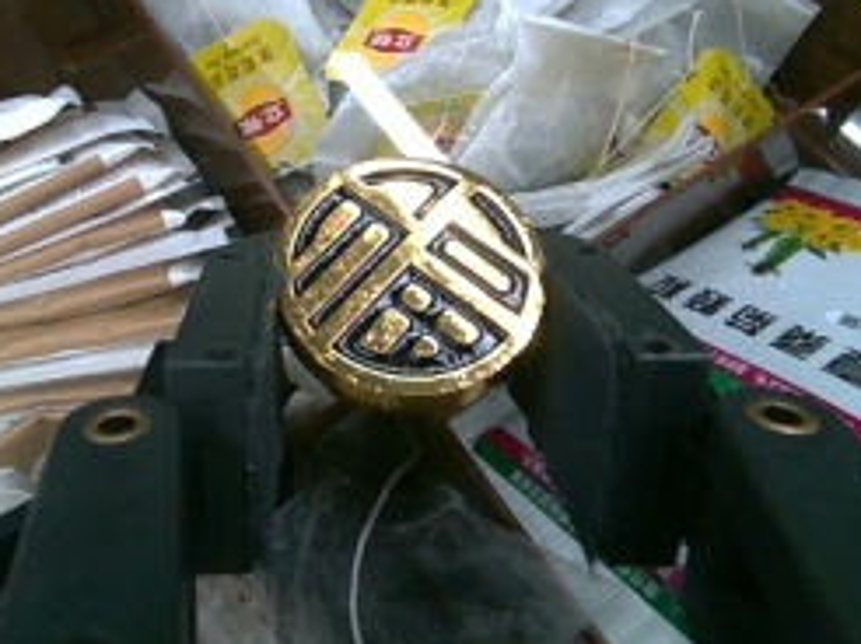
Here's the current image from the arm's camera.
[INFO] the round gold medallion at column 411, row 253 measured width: 1.2 in.
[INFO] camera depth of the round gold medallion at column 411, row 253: 3.7 in.
